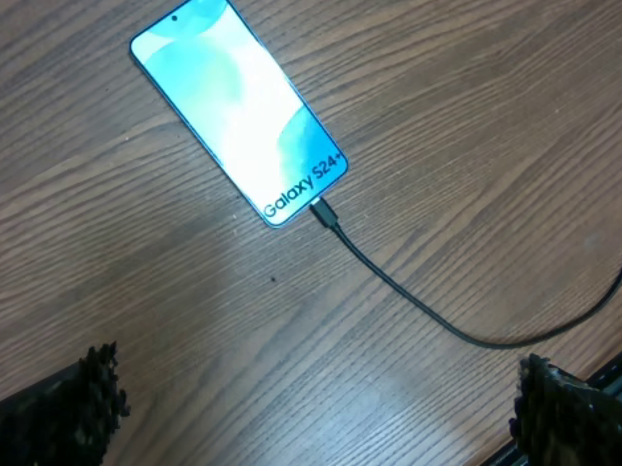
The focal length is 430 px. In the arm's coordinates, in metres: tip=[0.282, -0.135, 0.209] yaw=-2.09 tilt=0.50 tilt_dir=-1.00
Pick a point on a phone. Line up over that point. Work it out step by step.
Phone: at (203, 56)
Where the gripper would land: (245, 268)
Error right in the image: about -0.031 m
Error up in the image: about 0.146 m
Image right, in the arm's axes = (cos(yaw), sin(yaw)) = (cos(-2.09), sin(-2.09)) = (-0.496, -0.868)
Image up, in the arm's axes = (-sin(yaw), cos(yaw)) = (0.868, -0.496)
Move = error right * image right + error up * image up = -0.031 * (-0.496, -0.868) + 0.146 * (0.868, -0.496) = (0.142, -0.046) m
Target = tip + move = (0.282, -0.135) + (0.142, -0.046) = (0.424, -0.181) m
Length of the move = sqrt(0.142^2 + (-0.046)^2) = 0.149 m
Lined up before moving (within 0.02 m)? 0.149 >= 0.02, so no
